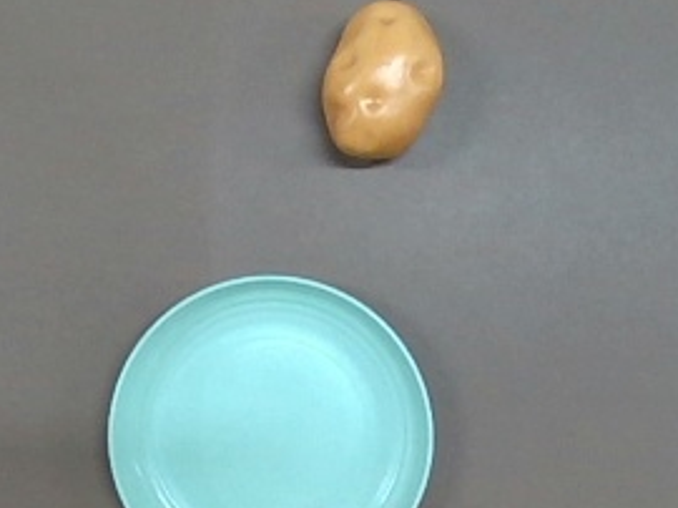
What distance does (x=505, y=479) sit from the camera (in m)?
0.605

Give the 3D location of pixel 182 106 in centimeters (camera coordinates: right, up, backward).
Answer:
(-9.8, 8.9, -61.1)

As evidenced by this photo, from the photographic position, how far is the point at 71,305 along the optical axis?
0.604 metres

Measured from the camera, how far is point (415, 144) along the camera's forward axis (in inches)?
24.09

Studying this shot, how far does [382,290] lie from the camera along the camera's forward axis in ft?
1.996

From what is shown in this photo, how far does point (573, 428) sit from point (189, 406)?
242 mm

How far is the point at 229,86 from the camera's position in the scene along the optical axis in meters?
0.612

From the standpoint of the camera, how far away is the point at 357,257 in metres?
0.609

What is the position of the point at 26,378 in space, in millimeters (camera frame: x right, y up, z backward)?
(-198, -79, -602)

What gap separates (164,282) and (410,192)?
0.536 feet

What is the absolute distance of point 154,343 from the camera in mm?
584

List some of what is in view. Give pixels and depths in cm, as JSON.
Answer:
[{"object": "plate", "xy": [274, 433], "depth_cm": 59.6}]

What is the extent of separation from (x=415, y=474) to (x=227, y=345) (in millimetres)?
140

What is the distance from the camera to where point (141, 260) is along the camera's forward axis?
607 millimetres

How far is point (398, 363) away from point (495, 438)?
82 millimetres
